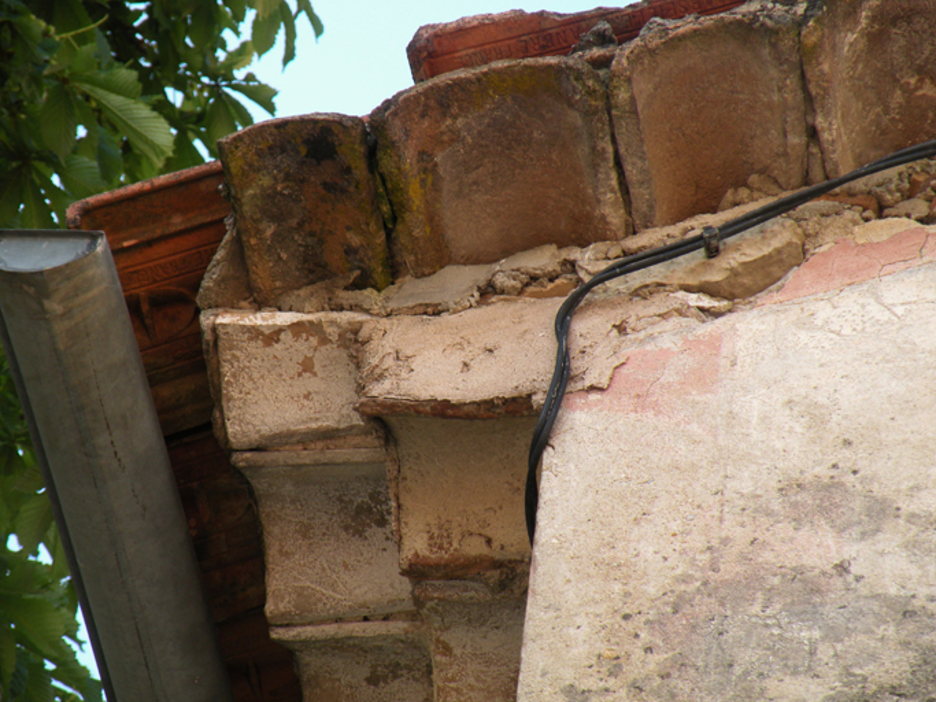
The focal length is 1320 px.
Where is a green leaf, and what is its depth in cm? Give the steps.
Position in the image: (134, 122)
Endpoints: (81, 81), (170, 154)
Apparent size = √((170 − 81)² + (154 − 81)²) = 115 px
Actual size ≈ 12.0 cm
Distance = focal length × actual size ÷ apparent size = 1320 × 12.0 ÷ 115 = 137.7 cm
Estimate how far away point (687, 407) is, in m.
0.881
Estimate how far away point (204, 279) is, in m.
1.087
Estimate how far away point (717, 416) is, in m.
0.868
